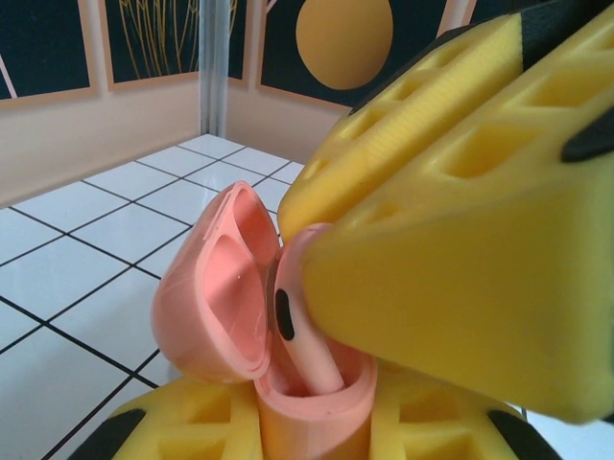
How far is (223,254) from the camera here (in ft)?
0.231

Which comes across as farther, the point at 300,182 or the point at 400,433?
the point at 300,182

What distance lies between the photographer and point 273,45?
0.717m

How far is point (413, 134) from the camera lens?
0.072 metres

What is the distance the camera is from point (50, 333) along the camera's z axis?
0.319 metres

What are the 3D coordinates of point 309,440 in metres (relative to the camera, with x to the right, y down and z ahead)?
(0.001, 0.032, 0.058)

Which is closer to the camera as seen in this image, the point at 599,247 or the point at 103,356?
the point at 599,247

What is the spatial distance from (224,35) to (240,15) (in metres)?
0.048

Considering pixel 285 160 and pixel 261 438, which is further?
pixel 285 160

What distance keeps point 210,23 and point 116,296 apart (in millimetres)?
580

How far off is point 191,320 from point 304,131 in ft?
2.430

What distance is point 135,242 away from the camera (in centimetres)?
44.2

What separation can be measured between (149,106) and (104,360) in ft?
1.648

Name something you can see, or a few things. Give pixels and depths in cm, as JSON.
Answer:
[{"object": "grey corner post", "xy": [213, 57], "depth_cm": 75.2}, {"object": "salmon-pink charging case", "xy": [318, 399], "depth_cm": 5.9}]

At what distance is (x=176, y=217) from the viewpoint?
1.643 ft

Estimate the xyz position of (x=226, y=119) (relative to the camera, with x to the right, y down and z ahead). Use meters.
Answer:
(-0.171, -0.247, 0.827)

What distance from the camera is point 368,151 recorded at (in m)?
0.071

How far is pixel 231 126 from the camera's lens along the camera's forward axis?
0.831 meters
